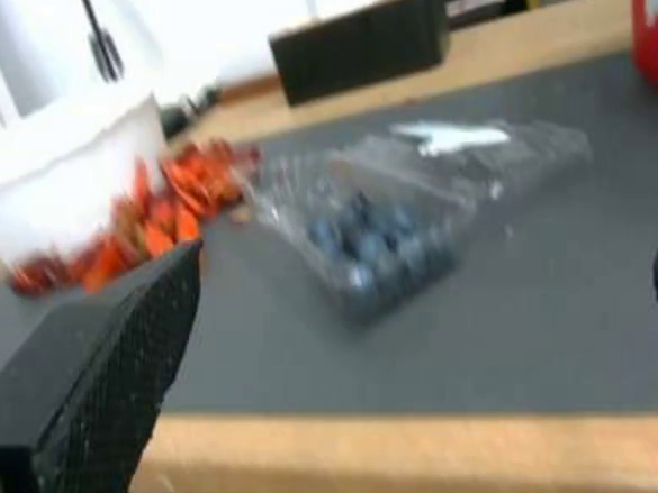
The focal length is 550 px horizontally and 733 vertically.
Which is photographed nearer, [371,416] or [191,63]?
[371,416]

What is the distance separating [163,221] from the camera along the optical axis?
1.663ft

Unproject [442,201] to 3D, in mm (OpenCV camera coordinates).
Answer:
(83, -24, 392)

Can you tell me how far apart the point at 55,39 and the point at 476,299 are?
1085 millimetres

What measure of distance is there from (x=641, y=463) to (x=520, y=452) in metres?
0.05

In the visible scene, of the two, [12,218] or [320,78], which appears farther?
[320,78]

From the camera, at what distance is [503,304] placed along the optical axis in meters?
0.29

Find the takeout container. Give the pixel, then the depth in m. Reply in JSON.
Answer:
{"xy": [376, 246], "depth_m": 0.348}

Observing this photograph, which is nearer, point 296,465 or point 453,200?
point 296,465

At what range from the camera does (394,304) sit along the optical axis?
0.33 meters

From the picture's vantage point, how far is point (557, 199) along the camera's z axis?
353 mm

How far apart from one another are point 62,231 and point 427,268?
0.40m

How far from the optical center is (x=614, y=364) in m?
0.24

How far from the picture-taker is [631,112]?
40.7cm

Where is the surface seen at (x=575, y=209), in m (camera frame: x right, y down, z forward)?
(0.158, -0.017, 0.336)

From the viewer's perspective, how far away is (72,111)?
2.418ft

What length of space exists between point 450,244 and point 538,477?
16.1cm

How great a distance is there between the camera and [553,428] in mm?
226
